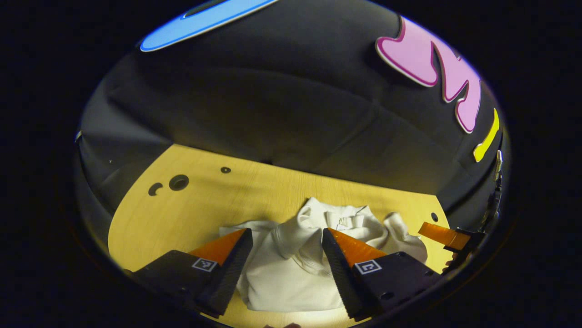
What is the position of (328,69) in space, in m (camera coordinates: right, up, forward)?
(0.045, 0.134, 0.133)

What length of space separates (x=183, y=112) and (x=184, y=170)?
17.8 centimetres

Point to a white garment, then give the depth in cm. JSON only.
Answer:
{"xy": [295, 264], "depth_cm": 19.5}

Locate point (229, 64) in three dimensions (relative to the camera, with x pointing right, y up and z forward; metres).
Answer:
(-0.080, 0.154, 0.131)

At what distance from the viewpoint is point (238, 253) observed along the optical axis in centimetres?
9.0

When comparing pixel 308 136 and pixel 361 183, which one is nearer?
pixel 308 136

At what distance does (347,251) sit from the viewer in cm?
9.0

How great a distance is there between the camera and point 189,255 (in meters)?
0.06

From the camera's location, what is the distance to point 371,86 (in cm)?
14.0

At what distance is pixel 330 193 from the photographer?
35.1 cm

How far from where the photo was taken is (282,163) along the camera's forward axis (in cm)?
33.0

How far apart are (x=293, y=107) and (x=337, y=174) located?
215mm

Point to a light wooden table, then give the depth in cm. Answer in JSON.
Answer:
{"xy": [191, 214], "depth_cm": 23.1}

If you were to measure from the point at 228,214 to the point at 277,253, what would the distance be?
12.8 centimetres

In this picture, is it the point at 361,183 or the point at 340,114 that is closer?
the point at 340,114

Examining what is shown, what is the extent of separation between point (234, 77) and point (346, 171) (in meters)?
0.31

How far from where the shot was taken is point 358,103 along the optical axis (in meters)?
0.17

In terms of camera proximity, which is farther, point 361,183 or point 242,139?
point 361,183

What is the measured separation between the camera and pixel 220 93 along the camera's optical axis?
17.3 cm
